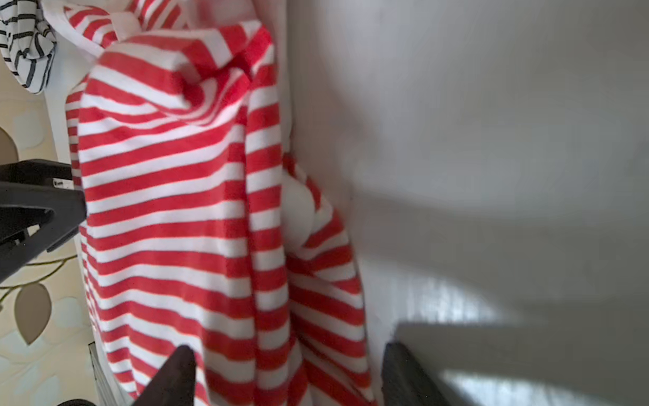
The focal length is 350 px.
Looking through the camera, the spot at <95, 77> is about 11.2 centimeters away.
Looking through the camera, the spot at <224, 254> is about 9.6 centimeters away.
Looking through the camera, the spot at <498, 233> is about 7.6 centimeters away.
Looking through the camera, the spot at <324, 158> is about 10.5 centimeters away.
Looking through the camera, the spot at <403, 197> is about 8.9 centimeters away.
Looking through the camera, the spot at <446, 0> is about 6.8 centimeters away.
